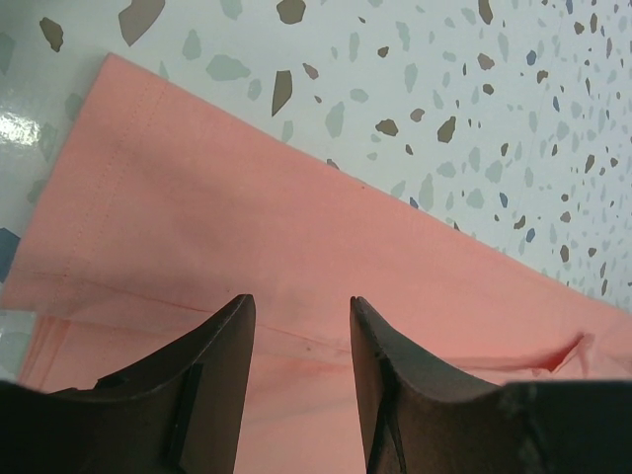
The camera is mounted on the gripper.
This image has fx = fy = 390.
**Determine the distance from the surface at <62, 268> to the surface at <461, 386>.
(a) 16.8cm
(b) 9.5cm
(c) 5.4cm**
a

**Is the surface at <62, 268> set back farther from the camera than the surface at <461, 386>?
(a) No
(b) Yes**
b

**What depth would a depth sensor at the camera report for the surface at <218, 158>?
(a) 13.9cm
(b) 19.6cm
(c) 27.7cm
(d) 9.8cm**
b

